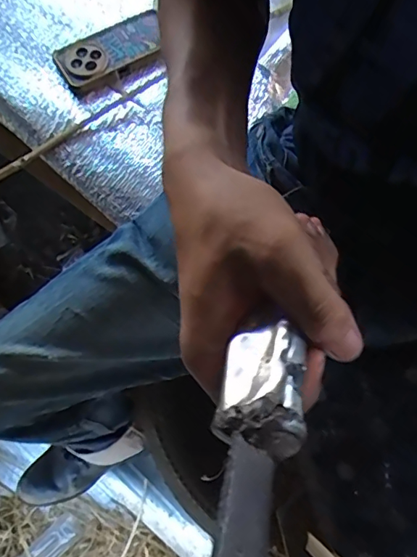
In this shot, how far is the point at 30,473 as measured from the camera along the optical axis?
0.88 meters

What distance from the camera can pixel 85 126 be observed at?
0.67 metres

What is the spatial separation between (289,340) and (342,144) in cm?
18.1

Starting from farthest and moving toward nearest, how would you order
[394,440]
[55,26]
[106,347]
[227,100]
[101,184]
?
[55,26] → [101,184] → [106,347] → [394,440] → [227,100]

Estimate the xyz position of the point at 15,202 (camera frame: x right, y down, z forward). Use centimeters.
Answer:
(-48.1, -18.8, 122.6)

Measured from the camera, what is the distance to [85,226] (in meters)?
1.24

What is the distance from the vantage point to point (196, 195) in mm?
215

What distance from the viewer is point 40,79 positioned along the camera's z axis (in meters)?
0.70

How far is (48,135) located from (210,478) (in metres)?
0.53

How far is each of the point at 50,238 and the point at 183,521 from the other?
0.75 meters

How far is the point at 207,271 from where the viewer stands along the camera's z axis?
20.1 centimetres

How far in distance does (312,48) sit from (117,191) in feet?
1.30

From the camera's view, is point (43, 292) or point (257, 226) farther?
point (43, 292)

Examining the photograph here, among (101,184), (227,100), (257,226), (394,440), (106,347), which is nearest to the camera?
(257,226)

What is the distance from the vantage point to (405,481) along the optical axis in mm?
395

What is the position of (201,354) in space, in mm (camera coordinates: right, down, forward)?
(-3, 32, 202)

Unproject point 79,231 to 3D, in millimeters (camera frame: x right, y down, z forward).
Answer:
(-325, -118, 1229)

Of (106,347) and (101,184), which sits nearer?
(106,347)

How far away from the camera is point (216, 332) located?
20.1 centimetres

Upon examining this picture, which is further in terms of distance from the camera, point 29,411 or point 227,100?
point 29,411

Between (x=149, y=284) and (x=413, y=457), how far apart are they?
0.911 feet

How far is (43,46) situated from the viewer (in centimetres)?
71.8

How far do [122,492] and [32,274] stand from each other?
55.8 centimetres
